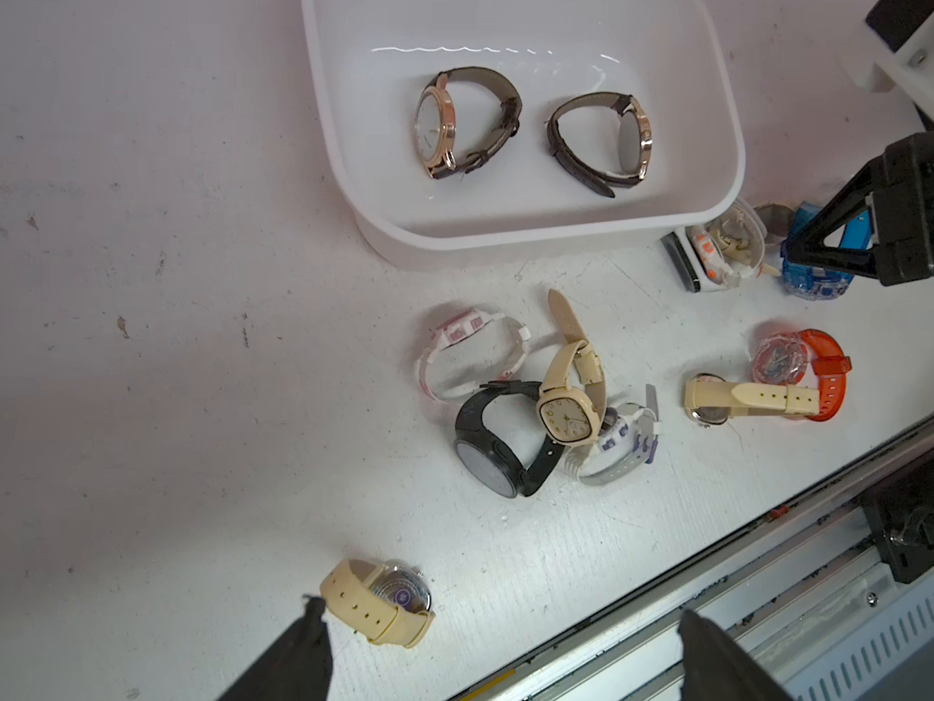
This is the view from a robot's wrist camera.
For this image, determine the depth of the cream watch near <380, 610>. roughly 7.4 in
How far is the cream watch near <380, 610> laterally from where the fingertips are? 1.9 in to the left
